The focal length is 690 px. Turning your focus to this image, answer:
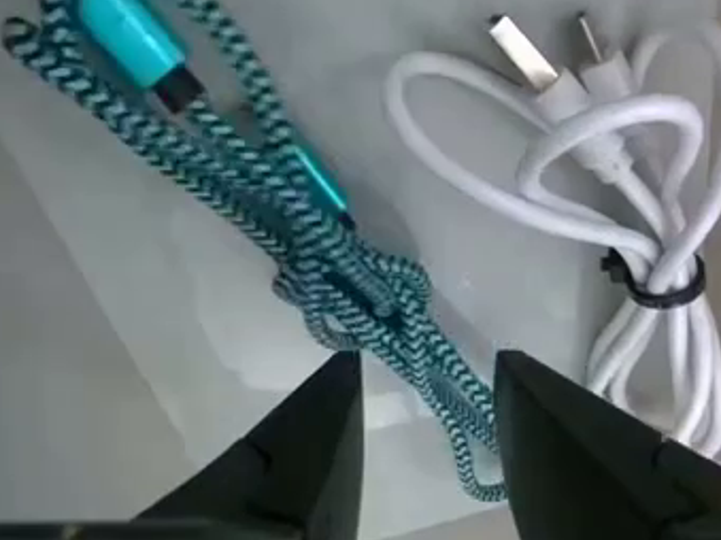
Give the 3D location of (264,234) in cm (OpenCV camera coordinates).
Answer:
(-1.8, -0.7, 12.7)

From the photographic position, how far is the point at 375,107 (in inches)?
4.88

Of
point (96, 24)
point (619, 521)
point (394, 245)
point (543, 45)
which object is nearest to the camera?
point (619, 521)

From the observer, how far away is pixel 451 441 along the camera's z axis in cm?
17.2

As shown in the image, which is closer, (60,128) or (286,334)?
(60,128)

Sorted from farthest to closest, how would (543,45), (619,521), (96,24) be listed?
(543,45) > (96,24) > (619,521)

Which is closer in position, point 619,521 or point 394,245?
point 619,521

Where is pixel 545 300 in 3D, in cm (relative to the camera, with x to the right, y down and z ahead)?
(4.2, 0.7, 15.7)

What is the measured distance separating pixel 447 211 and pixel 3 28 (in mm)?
84

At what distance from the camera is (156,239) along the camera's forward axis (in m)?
0.133

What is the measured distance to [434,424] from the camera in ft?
0.577

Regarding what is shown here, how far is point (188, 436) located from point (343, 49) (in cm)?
10.0

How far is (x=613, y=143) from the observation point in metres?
0.118

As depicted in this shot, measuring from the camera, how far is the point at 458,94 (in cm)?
12.4

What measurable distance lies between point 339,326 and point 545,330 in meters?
0.051

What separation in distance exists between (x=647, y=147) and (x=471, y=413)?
7.3cm

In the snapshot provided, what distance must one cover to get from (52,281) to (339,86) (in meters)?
0.069

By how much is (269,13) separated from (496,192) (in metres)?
0.047

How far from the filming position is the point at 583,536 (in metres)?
0.073

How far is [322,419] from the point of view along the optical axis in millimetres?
80

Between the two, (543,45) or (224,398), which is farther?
(224,398)

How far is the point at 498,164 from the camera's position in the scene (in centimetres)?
13.2

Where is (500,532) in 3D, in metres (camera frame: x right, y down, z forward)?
(0.041, 0.077, 0.202)
